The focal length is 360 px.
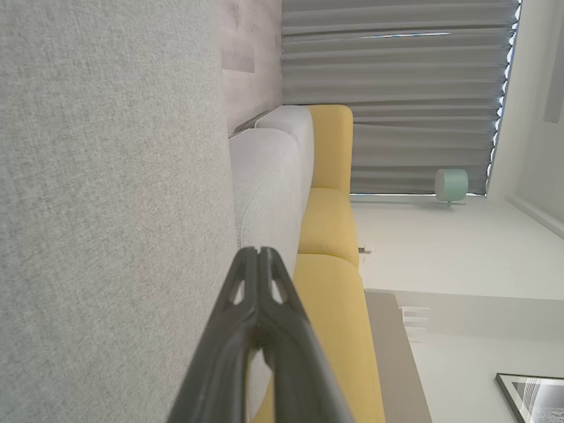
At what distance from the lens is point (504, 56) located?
3.29 m

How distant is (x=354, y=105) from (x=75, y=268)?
3635 millimetres

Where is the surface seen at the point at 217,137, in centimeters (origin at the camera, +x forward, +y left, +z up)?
(34.1, 6.2, 7.0)

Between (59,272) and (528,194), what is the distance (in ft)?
13.29

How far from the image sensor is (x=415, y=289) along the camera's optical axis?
2062 mm

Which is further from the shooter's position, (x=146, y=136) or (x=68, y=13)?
(x=146, y=136)

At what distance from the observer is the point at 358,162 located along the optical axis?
371.9 cm

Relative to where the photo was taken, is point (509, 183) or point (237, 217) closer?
point (237, 217)

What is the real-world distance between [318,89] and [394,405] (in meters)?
2.93

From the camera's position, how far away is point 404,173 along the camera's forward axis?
12.167 ft

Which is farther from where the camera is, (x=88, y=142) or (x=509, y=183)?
(x=509, y=183)

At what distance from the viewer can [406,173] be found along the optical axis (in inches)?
145.73

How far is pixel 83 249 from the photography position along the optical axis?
0.495 feet

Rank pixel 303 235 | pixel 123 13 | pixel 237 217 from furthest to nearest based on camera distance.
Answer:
pixel 303 235, pixel 237 217, pixel 123 13

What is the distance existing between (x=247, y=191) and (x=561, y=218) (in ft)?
10.45

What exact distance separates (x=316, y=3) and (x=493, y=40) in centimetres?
158.3

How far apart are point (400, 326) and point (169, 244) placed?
5.646 feet

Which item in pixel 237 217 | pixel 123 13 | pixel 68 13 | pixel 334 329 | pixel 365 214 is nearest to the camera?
pixel 68 13

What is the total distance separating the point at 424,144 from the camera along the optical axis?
3.60 metres

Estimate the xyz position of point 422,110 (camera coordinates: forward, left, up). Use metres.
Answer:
(3.497, -1.321, 0.944)

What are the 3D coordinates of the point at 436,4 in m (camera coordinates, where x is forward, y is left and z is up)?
(3.216, -1.329, 1.783)

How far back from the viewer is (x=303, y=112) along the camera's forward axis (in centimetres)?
255.1

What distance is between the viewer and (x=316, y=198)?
2.61m
